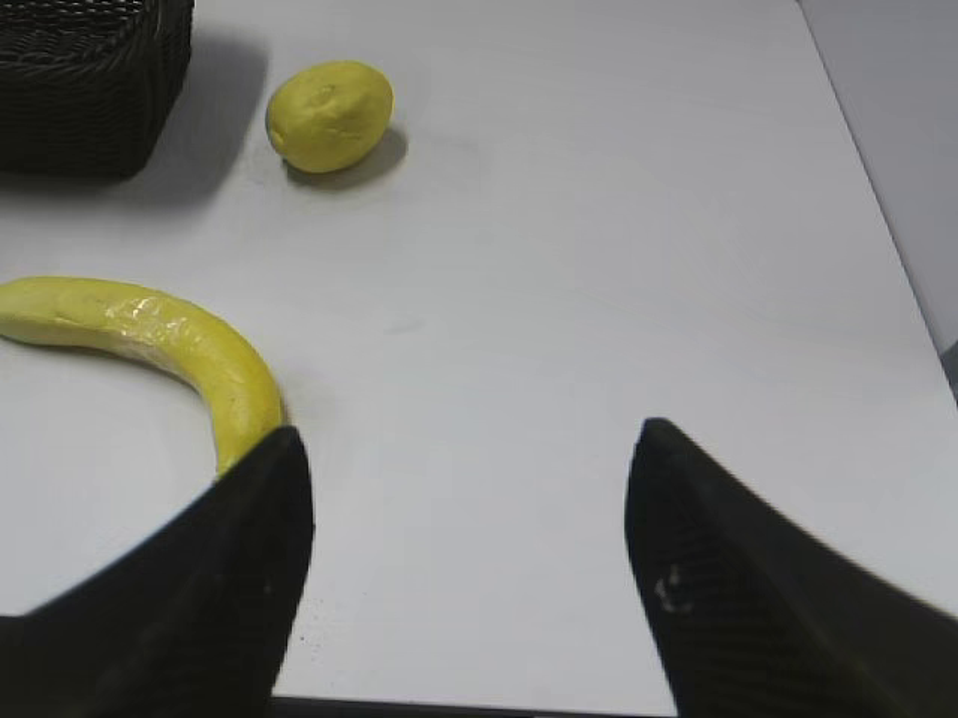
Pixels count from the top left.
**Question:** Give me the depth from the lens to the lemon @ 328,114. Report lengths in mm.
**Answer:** Roughly 469 mm.

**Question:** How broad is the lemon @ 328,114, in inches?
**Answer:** I'd put it at 3.5 in.

